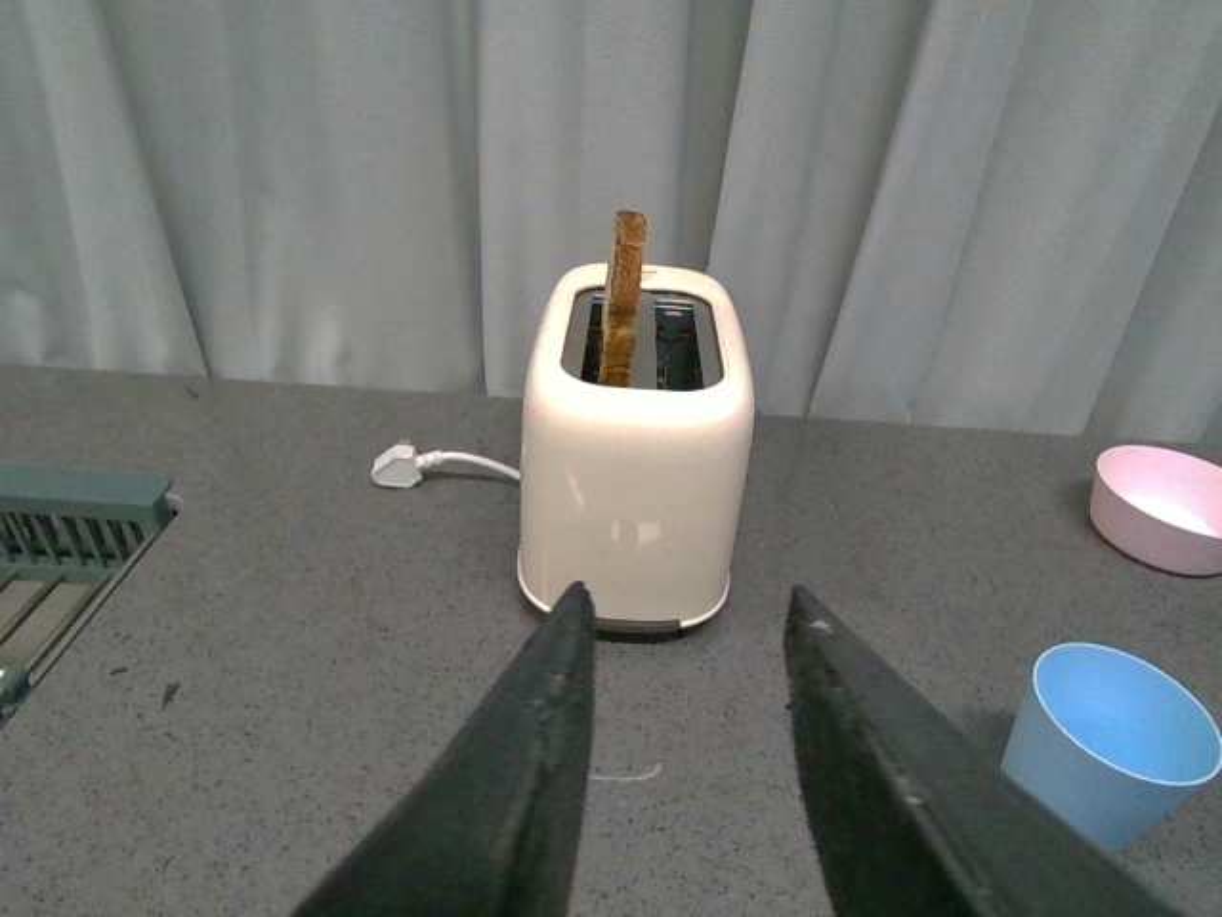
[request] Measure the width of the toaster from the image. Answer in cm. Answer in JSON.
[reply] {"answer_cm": 12.1}
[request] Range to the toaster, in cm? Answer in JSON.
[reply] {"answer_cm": 40.0}
